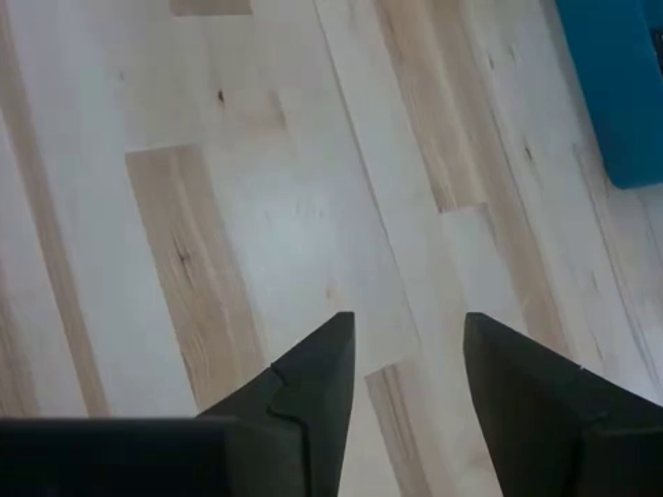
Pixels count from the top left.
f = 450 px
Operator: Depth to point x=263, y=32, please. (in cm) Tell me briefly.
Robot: From where the picture was taken, point x=263, y=32 is about 27.7 cm away.
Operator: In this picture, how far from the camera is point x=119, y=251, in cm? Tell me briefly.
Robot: In this image, the depth of point x=119, y=251 is roughly 22.7 cm.
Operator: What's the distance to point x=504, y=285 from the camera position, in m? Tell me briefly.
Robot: The camera is separated from point x=504, y=285 by 0.312 m.
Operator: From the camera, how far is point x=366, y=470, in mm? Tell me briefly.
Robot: Point x=366, y=470 is at a depth of 252 mm.
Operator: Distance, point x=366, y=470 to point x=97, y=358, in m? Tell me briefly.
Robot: A straight line from point x=366, y=470 to point x=97, y=358 would be 0.152 m long.
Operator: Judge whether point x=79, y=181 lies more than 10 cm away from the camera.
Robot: Yep.
